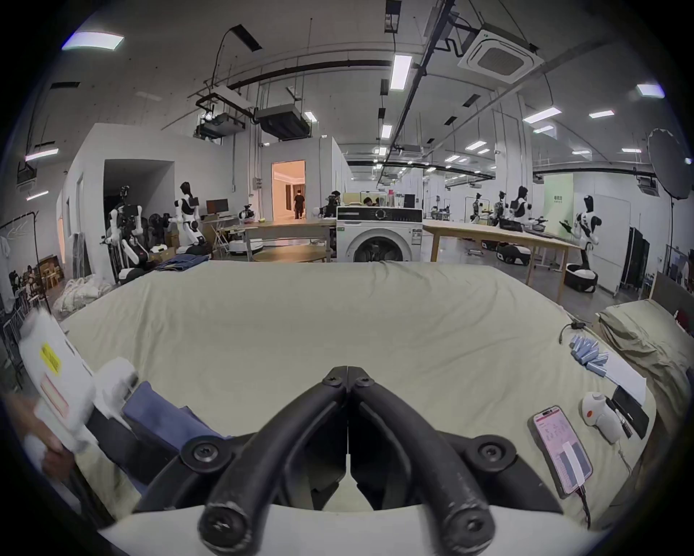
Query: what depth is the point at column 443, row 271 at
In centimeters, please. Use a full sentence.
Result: Relative to the camera, the point at column 443, row 271 sits at a depth of 84.8 centimeters.
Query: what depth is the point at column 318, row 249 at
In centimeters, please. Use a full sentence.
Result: Relative to the camera, the point at column 318, row 249 sits at a depth of 198.4 centimeters.
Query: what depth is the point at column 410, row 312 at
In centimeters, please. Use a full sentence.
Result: Relative to the camera, the point at column 410, row 312 sits at a depth of 51.7 centimeters.
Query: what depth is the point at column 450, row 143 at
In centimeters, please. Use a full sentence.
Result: Relative to the camera, the point at column 450, row 143 sits at a depth of 656.1 centimeters.
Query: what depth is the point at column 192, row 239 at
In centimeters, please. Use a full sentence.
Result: Relative to the camera, the point at column 192, row 239 sits at a depth of 307.0 centimeters.
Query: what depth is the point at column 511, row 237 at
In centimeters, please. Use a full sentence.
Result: Relative to the camera, the point at column 511, row 237 sits at a depth of 120.2 centimeters.
